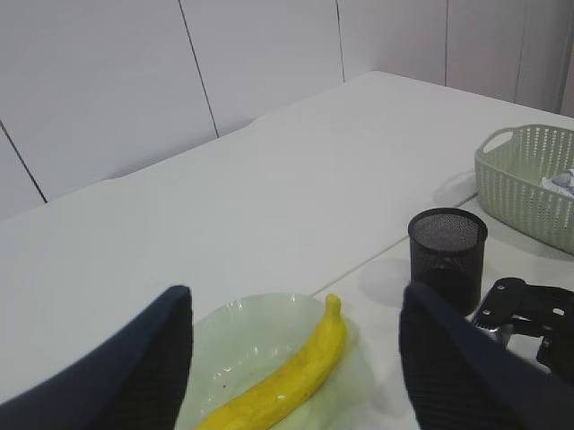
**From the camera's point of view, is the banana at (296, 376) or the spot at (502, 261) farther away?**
the spot at (502, 261)

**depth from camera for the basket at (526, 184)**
approximately 56.8 cm

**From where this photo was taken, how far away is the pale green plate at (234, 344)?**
approximately 50.9 cm

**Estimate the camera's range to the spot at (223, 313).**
approximately 51.2 cm

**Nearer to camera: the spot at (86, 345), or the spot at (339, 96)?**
the spot at (86, 345)

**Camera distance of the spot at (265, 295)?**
approximately 52.2 cm

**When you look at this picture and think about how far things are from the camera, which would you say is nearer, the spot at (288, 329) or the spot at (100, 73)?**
the spot at (288, 329)

